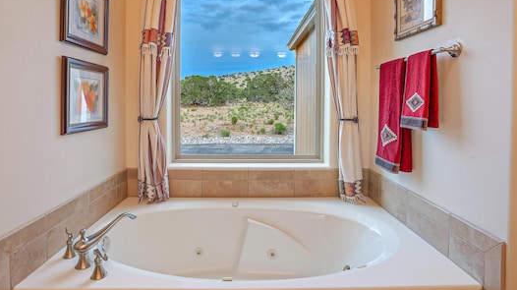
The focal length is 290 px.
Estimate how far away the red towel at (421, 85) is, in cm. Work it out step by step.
Endpoints: (419, 52), (419, 129)
Physical size ≈ 36.5 cm
Size in the image = 129 - 52 = 77 px
Depth = focal length · physical size / size in the image = 290 · 36.5 / 77 = 137.5 cm
